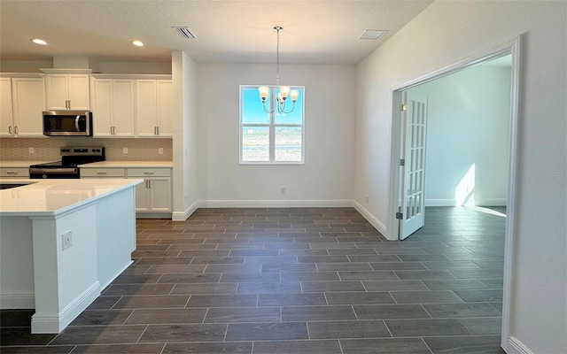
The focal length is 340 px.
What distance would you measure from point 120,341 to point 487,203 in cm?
716

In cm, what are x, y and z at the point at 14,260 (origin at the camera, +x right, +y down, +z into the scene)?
(-201, 63, 254)

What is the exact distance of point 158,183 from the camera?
5621 millimetres

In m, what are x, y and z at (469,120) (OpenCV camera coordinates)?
(3.77, -1.14, 6.87)

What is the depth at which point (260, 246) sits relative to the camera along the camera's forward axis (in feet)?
14.0

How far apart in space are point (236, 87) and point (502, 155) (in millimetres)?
5564

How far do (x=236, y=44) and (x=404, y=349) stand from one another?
448 cm

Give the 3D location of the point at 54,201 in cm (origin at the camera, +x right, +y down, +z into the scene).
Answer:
(-166, 18, 246)

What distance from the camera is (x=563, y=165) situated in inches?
69.4

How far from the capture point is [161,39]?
4797mm

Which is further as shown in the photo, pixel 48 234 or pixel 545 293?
pixel 48 234

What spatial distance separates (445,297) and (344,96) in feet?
14.5

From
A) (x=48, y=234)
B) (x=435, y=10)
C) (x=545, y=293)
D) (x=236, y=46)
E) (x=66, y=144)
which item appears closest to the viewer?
(x=545, y=293)

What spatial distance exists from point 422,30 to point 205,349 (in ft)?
12.0

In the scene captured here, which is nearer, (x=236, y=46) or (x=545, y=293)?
(x=545, y=293)

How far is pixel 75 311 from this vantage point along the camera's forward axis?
2.53 metres

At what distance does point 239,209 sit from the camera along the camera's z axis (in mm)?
6453

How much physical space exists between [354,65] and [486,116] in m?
2.94

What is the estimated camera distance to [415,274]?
3.39 meters

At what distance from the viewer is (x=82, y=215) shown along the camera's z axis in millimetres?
2584

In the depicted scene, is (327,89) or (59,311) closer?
(59,311)

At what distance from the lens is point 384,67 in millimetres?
4844

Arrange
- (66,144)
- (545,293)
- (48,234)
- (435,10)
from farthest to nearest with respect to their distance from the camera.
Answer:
(66,144)
(435,10)
(48,234)
(545,293)
